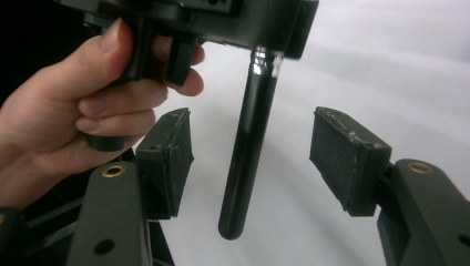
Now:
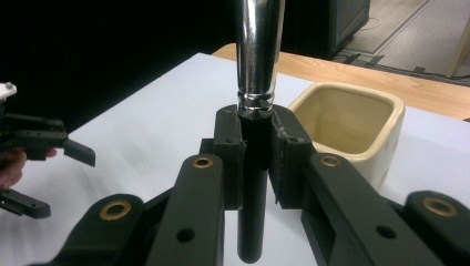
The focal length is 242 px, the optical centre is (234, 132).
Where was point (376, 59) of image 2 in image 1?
out of view
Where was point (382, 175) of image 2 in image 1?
out of view
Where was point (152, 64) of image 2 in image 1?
out of view
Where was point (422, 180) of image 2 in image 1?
out of view
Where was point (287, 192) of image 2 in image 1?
on the gripper
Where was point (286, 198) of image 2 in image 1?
on the gripper
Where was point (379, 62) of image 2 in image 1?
out of view
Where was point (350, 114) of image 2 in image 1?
out of view
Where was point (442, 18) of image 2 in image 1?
out of view
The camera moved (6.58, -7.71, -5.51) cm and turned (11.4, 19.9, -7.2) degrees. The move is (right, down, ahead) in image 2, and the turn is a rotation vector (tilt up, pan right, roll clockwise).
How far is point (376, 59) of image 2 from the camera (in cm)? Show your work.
In image 1: out of view, so can't triangulate
Depth by eye ~ 156.9 cm
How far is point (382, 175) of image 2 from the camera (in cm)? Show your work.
In image 1: out of view, so can't triangulate
Depth by eye ~ 21.1 cm
